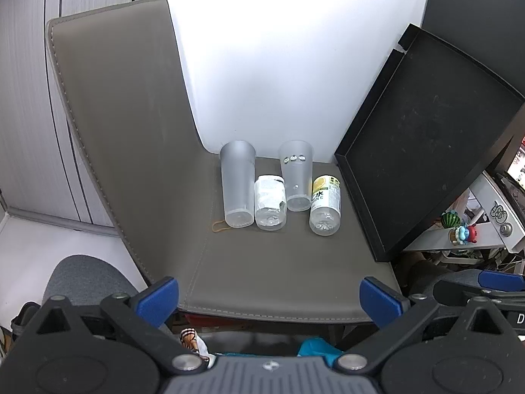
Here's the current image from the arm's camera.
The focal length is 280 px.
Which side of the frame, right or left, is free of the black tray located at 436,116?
left

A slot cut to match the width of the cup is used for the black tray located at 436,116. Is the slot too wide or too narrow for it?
too narrow

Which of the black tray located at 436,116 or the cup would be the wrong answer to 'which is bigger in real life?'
the cup

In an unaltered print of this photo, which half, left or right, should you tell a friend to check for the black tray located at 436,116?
right

